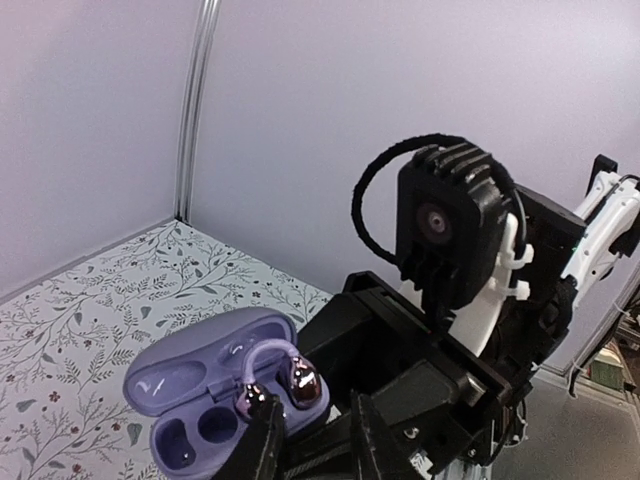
Query: Is it the case that the spot at (587, 320) lies farther from the camera than the spot at (57, 361)? Answer yes or no.
Result: yes
Query: Tell me how far into the scene the spot at (439, 324) sits, measured from the camera. Answer in cm. No need to be exact. Tell me briefly.
Result: The spot at (439, 324) has a depth from the camera of 14 cm.
Query: I want to know how far the spot at (229, 127) is from the camera. Answer in cm. No need to be exact. Tell me briefly.
Result: The distance from the camera to the spot at (229, 127) is 73 cm.
